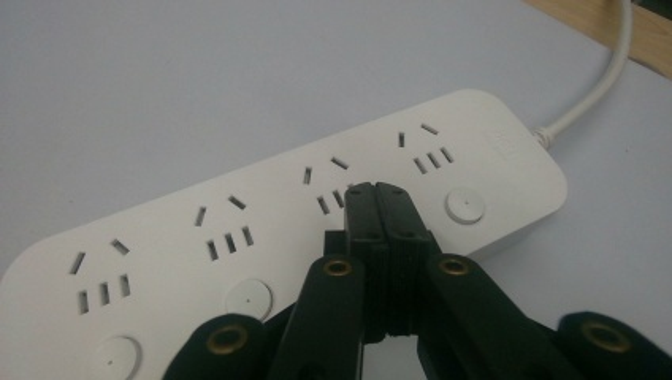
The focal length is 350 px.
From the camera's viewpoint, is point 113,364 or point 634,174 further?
point 634,174

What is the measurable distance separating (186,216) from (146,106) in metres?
0.100

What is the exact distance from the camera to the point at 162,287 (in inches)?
4.46

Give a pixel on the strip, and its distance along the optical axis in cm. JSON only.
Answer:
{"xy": [262, 238], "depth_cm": 12.2}

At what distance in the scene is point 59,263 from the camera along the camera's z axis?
0.116 metres

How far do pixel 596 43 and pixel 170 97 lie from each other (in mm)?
269

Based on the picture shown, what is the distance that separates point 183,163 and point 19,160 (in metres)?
0.082

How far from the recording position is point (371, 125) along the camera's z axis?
0.147 metres

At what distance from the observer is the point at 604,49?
22.1 centimetres

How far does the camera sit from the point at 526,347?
0.165 ft

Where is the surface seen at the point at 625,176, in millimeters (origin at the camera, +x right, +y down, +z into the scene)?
(150, -7, 177)

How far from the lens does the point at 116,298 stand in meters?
0.111

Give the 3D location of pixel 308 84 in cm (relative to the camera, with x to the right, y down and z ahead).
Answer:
(-1.6, -6.1, 20.1)

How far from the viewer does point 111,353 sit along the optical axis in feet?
0.339

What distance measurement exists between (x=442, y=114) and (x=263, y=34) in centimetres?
13.5

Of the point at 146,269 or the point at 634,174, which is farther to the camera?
the point at 634,174

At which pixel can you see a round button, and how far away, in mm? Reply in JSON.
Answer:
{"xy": [463, 205], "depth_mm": 129}

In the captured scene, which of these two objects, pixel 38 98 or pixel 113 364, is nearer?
pixel 113 364

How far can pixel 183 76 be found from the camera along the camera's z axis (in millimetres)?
202
